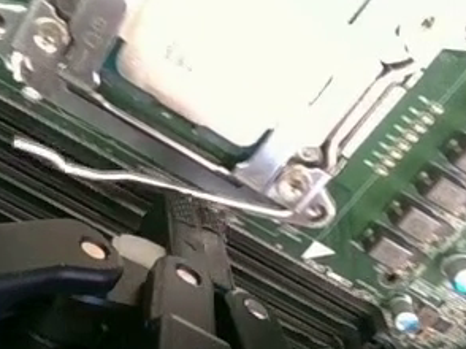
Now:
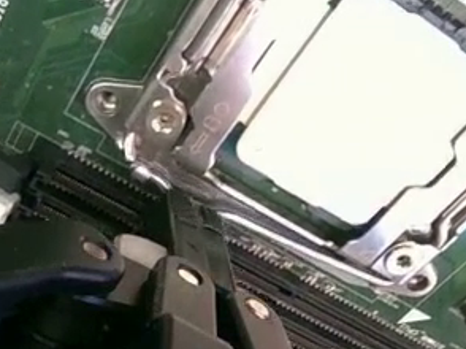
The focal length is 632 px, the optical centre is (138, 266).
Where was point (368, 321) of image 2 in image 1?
[274, 256]
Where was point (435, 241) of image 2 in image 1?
[324, 165]
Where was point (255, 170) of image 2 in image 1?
[141, 90]
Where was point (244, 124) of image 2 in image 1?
[124, 40]
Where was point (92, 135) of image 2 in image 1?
out of view
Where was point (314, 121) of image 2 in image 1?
[190, 36]
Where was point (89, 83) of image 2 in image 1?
out of view
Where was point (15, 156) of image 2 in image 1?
out of view
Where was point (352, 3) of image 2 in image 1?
out of view
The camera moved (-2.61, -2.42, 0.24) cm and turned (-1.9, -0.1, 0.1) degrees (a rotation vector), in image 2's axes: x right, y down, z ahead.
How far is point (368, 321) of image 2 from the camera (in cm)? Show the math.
Match in image 1: (274, 256)
Lens distortion: small
Corrected for the turn = (274, 256) rotated by (1.9, 0.1, -0.1) degrees = (275, 235)
Parallax in x = 275 - 368 = -93 px
Pixels from centre = 275 - 138 = 137 px
Depth = (focal length * move right - pixels from centre * move ahead) / parallax = (632 * (-2.61) - 137 * 0.24) / (-93) = (-1649.52 - 32.88) / (-93) = -1682.4 / (-93) = 18.1 cm
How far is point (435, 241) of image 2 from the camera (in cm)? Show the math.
Match in image 1: (324, 165)
Lens distortion: small
Corrected for the turn = (324, 165) rotated by (1.9, 0.1, -0.1) degrees = (326, 143)
Parallax in x = 326 - 435 = -109 px
Pixels from centre = 326 - 138 = 188 px
Depth = (focal length * move right - pixels from centre * move ahead) / parallax = (632 * (-2.61) - 188 * 0.24) / (-109) = (-1649.52 - 45.12) / (-109) = -1694.64 / (-109) = 15.5 cm
